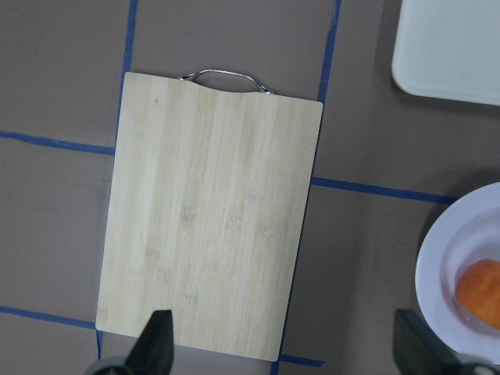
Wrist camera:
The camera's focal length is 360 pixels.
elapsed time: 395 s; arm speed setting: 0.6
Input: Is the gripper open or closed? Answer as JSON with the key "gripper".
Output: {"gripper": "open"}
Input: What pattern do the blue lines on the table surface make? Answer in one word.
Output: Grid
Input: Advance the TCP 10 centimetres along its approach direction: would it remain short of the light wooden cutting board at <212, 212>?
Output: yes
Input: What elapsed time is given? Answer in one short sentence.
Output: The elapsed time is 395 s.
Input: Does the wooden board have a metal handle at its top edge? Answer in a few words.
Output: Yes, it does.
